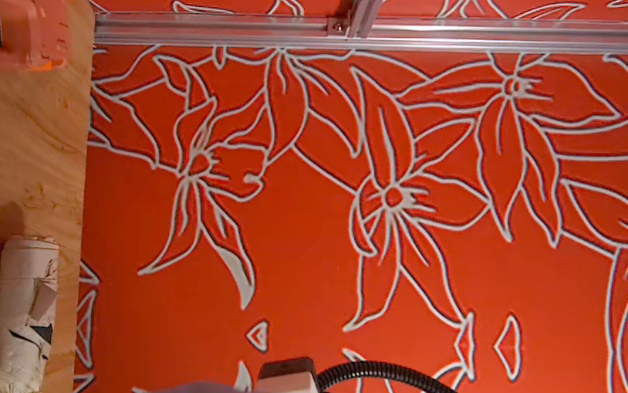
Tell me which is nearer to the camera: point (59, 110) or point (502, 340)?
point (59, 110)

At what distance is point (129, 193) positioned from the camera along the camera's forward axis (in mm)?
781

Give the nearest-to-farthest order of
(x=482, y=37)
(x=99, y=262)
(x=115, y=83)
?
(x=99, y=262) < (x=115, y=83) < (x=482, y=37)

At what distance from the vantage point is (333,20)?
843mm

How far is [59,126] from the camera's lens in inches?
23.38

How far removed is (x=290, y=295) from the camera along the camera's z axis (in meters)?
0.783

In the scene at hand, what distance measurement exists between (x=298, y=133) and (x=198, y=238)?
0.217m

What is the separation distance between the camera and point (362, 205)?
0.819 metres

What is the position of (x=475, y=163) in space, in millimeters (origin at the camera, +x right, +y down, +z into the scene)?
(237, -44, 850)

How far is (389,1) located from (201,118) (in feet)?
1.040

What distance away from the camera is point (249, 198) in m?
0.802

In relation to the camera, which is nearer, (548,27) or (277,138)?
(277,138)

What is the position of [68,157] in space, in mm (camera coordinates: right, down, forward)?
(-313, -47, 624)

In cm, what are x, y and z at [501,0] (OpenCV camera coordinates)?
(25.4, -25.4, 80.7)

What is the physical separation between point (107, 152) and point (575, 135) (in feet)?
2.362

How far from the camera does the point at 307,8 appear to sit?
0.809 metres

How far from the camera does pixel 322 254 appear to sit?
800 mm

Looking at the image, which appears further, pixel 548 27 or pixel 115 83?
pixel 548 27

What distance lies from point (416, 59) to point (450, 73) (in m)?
0.055

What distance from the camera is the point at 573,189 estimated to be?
2.816 ft

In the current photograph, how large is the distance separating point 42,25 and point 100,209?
401 mm

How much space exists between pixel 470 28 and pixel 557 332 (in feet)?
1.461

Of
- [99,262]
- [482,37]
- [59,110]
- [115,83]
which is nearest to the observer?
[59,110]
